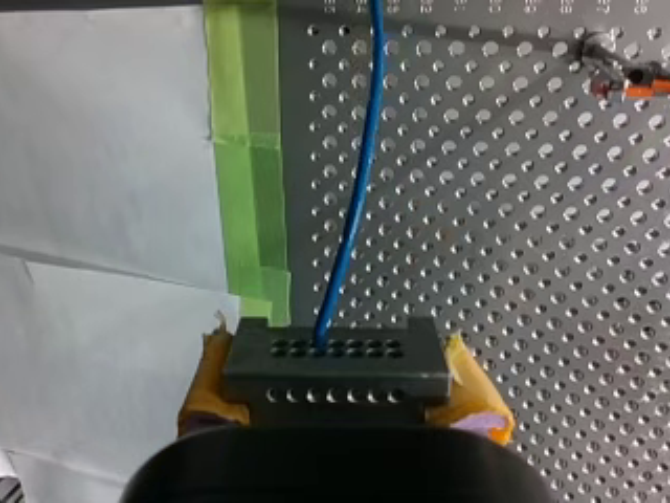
Operator: nearer the camera? the orange-tipped clip seen at (656, 84) or the point at (451, 319)
Robot: the orange-tipped clip seen at (656, 84)
Operator: How far is the orange-tipped clip seen at (656, 84) located from the point at (120, 254)? Give it in mm.
Robot: roughly 407mm
Operator: So how far away from us is the point at (587, 323) in this picture? Give it in mm.
Robot: roughly 440mm
Operator: Let me know the depth of the point at (120, 254). Give it in mm.
Robot: roughly 509mm
